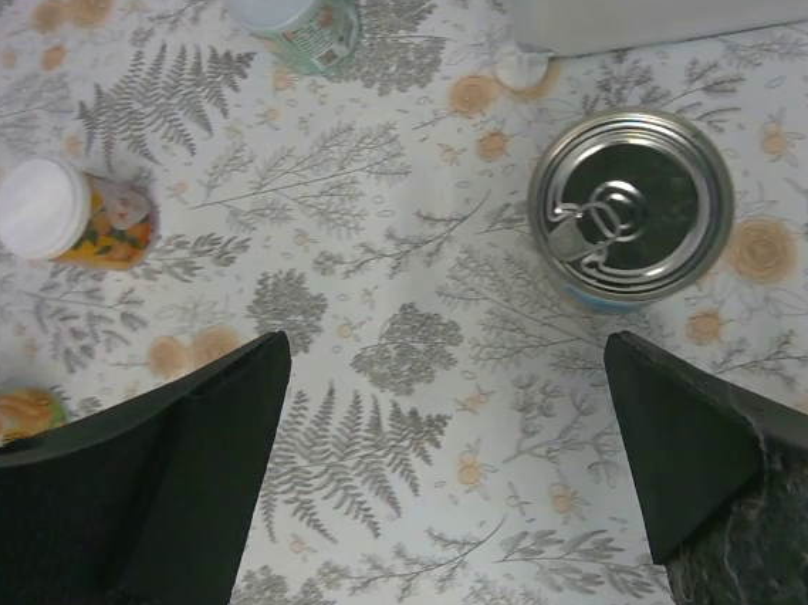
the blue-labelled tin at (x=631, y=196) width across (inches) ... 3.3
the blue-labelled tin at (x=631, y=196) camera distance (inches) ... 9.4
